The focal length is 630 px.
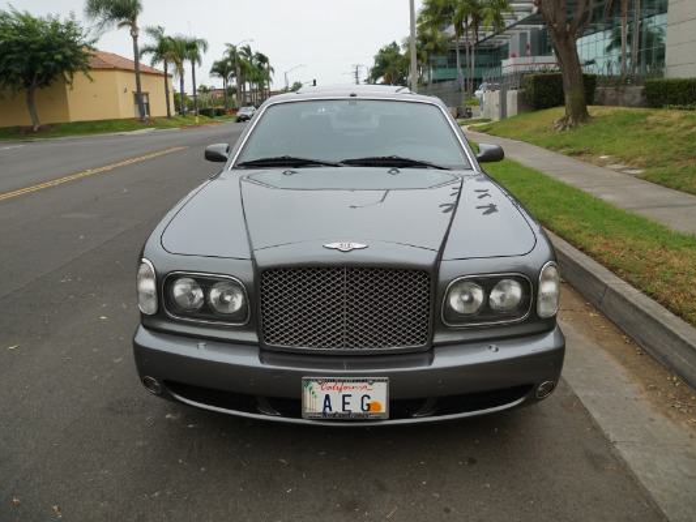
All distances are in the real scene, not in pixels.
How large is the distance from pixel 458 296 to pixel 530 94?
23.8m

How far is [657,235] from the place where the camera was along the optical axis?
6227mm

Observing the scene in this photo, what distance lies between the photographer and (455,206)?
310 cm

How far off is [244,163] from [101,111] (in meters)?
50.4

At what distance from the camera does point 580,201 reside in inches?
320

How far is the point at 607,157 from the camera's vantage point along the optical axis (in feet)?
41.7

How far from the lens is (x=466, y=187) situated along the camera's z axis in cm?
349

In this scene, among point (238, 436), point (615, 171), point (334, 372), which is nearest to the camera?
point (334, 372)

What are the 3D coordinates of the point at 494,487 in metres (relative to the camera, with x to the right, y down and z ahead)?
(0.61, 0.94, 2.63)

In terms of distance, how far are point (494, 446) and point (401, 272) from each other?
1018mm

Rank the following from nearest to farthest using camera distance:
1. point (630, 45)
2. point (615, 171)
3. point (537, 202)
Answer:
point (537, 202), point (615, 171), point (630, 45)

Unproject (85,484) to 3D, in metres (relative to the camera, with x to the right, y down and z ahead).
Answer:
(-1.10, 0.94, 2.66)

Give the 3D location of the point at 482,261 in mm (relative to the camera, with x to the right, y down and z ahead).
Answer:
(558, 3, 2632)

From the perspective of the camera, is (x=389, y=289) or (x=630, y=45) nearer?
(x=389, y=289)

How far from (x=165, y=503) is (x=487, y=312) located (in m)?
1.52

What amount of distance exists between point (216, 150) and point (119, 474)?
8.17 feet

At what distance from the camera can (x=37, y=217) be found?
29.4ft

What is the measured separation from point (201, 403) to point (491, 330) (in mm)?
1286

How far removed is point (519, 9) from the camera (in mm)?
55203

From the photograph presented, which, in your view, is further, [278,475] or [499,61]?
[499,61]

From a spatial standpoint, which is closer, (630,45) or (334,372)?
(334,372)

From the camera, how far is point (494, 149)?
4429 millimetres

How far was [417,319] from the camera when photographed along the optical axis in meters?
2.58
